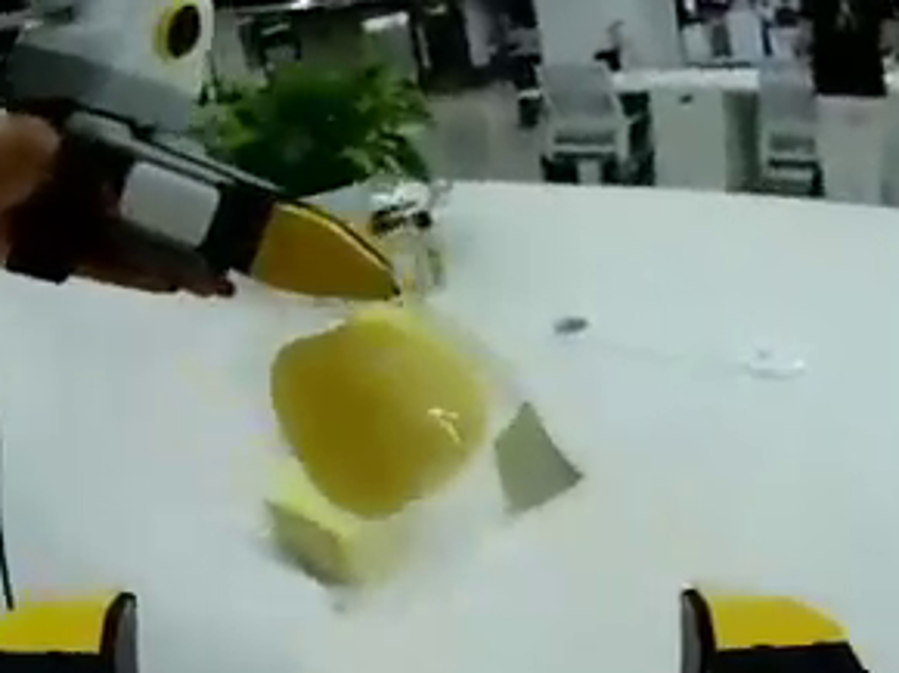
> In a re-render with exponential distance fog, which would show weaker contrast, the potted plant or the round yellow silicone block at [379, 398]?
the potted plant
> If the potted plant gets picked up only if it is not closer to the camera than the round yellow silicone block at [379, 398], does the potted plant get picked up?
yes
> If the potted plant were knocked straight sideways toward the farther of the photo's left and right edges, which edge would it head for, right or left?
right
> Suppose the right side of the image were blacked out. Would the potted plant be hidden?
no
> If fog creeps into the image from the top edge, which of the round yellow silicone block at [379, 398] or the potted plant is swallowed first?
the potted plant
